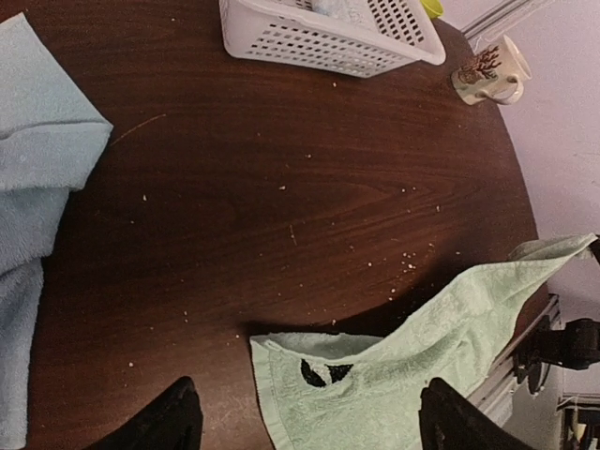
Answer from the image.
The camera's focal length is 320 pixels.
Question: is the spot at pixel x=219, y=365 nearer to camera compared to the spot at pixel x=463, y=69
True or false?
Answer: True.

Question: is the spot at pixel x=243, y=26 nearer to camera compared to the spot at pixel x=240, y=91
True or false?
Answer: True.

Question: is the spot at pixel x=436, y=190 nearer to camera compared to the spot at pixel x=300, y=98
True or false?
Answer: False.

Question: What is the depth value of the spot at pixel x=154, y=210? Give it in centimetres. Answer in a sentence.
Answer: Measured from the camera, the spot at pixel x=154, y=210 is 22.4 centimeters away.

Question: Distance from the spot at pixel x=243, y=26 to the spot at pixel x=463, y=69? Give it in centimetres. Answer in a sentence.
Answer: The vector from the spot at pixel x=463, y=69 to the spot at pixel x=243, y=26 has a length of 45.1 centimeters.

